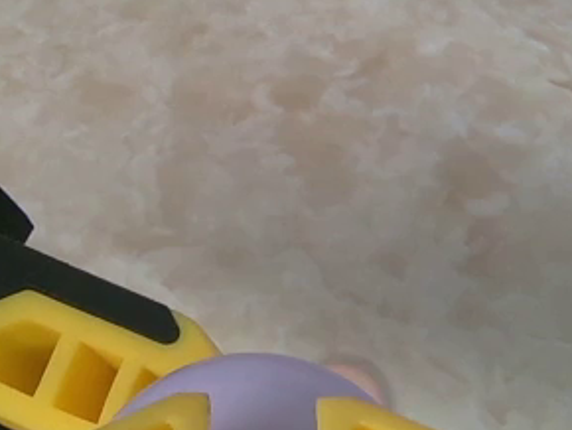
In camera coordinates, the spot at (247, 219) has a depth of 18.9 inches.
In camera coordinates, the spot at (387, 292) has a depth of 17.3 inches.
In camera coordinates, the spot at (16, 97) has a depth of 22.8 inches.
